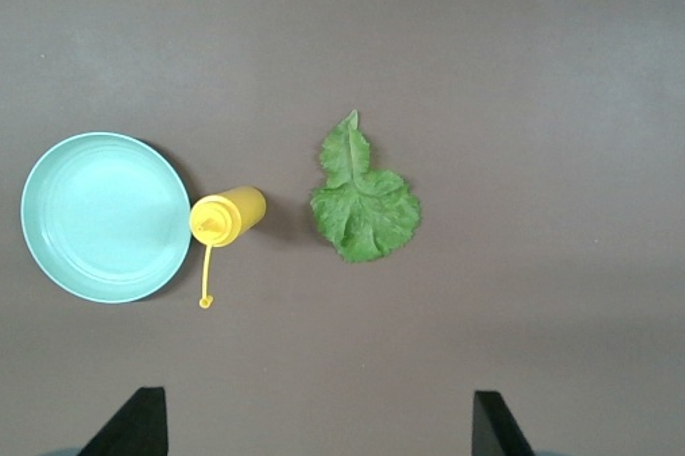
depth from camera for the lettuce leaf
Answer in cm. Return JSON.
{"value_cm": 59.9}

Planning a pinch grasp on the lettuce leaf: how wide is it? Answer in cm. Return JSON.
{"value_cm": 10.2}

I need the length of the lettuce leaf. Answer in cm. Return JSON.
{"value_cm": 14.5}

